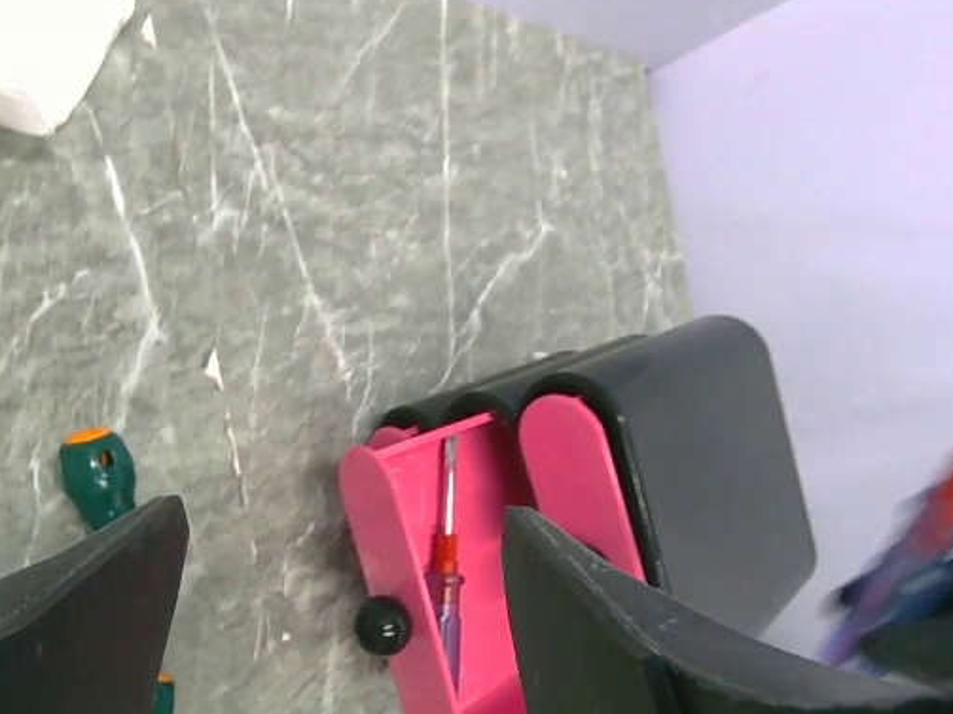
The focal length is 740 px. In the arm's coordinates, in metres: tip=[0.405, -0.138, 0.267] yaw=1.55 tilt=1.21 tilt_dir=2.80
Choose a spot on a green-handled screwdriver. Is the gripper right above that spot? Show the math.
Green-handled screwdriver: at (95, 457)
Where the gripper would land: (5, 556)
Offset right in the picture ≈ 0.025 m
Offset up in the picture ≈ 0.046 m
Picture right, in the arm's axes = (cos(yaw), sin(yaw)) = (cos(1.55), sin(1.55)) = (0.021, 1.000)
Picture up, in the arm's axes = (-sin(yaw), cos(yaw)) = (-1.000, 0.021)
Move = offset right × picture right + offset up × picture up = 0.025 × (0.021, 1.000) + 0.046 × (-1.000, 0.021) = (-0.045, 0.026) m
Goal = tip + move = (0.405, -0.138) + (-0.045, 0.026) = (0.360, -0.112) m
Distance to move = √((-0.045)² + 0.026²) = 0.052 m
Lined up (within 0.02 m)? 0.052 ≥ 0.02, so no
